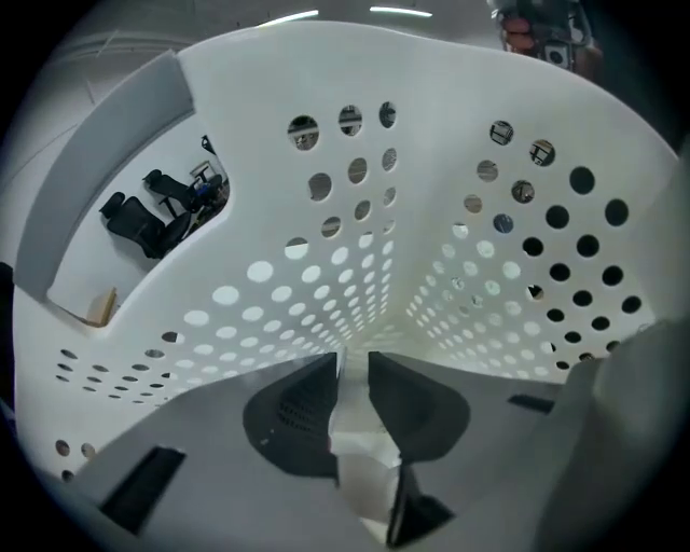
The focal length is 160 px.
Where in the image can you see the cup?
[361,454]

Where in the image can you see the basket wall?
(322, 215)

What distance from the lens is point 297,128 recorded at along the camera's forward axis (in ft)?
3.620

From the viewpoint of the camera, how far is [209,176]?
1843 mm

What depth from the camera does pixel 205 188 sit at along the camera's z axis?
1.538 m

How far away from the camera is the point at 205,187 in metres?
1.543

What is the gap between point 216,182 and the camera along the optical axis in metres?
1.669
